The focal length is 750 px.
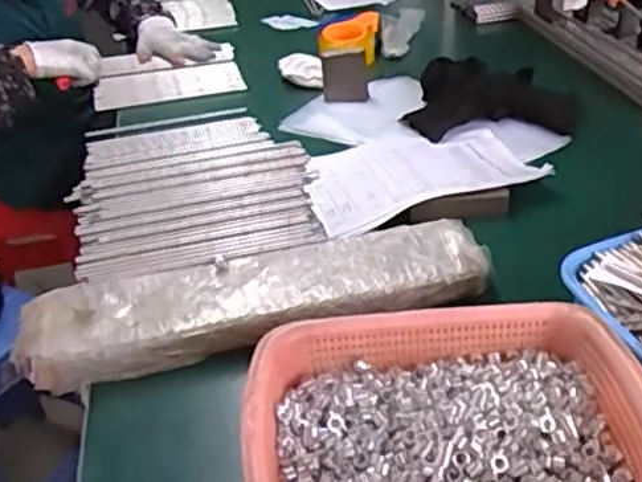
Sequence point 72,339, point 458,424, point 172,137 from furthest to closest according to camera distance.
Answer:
1. point 172,137
2. point 72,339
3. point 458,424

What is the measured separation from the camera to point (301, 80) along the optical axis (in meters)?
1.203

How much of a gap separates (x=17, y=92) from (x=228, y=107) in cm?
30.7

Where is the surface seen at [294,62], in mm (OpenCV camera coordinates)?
(-42, -288, 1215)

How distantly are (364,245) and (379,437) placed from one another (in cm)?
26.2

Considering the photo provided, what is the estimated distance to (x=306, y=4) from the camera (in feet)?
5.213

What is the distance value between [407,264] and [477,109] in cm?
40.0

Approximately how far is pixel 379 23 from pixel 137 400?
0.893 m

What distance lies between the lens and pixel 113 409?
65.3 centimetres

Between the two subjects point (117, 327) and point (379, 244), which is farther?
point (379, 244)

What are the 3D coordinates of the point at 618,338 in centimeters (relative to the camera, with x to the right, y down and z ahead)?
(23.5, 7.7, 58.0)

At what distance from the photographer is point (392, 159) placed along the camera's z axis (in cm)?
98.8

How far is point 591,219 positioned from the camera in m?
0.895

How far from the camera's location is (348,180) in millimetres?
956

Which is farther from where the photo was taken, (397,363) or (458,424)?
(397,363)

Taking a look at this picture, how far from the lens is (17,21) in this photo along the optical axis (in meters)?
1.180

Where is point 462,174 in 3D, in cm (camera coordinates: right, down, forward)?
(17.5, -8.3, 92.0)

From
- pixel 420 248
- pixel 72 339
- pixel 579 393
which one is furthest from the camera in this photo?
pixel 420 248

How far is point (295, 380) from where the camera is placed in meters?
0.612

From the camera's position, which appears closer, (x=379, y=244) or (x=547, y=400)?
(x=547, y=400)

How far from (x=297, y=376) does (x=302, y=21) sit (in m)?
0.990

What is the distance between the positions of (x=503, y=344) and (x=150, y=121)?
68.1cm

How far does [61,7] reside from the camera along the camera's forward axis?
1318mm
